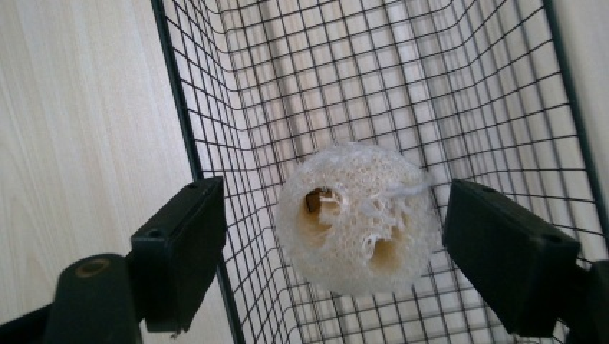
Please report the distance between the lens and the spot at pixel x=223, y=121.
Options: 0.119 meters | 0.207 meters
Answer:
0.207 meters
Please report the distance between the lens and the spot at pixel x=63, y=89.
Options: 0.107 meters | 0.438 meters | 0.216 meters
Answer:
0.216 meters
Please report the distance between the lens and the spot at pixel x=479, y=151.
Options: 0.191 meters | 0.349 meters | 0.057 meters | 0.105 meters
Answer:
0.191 meters
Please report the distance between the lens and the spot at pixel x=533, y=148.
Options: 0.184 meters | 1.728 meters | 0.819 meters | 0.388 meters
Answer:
0.184 meters
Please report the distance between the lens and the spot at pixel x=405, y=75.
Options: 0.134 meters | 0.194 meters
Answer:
0.194 meters
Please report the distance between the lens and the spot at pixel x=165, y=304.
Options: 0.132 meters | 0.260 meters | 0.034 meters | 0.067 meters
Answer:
0.067 meters
